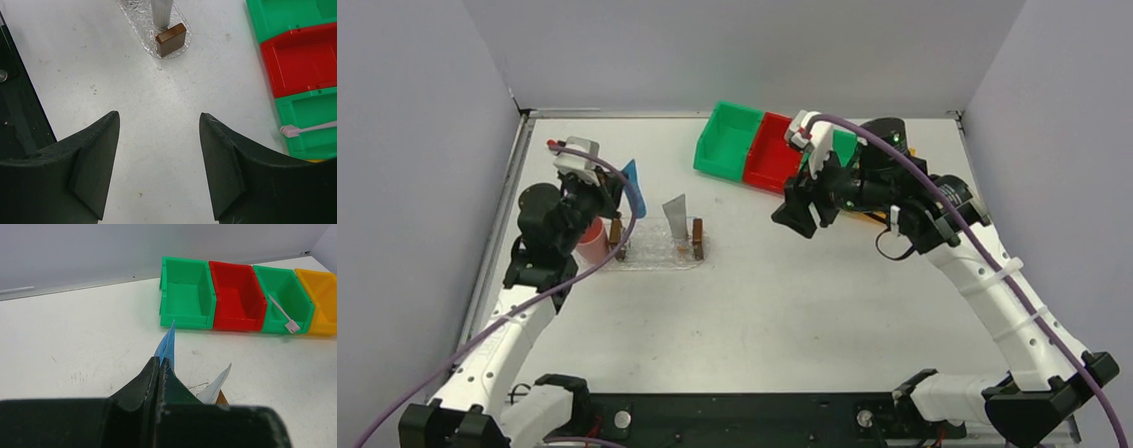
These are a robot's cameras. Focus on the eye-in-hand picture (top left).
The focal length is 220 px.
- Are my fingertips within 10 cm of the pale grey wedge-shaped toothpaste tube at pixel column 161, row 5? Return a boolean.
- False
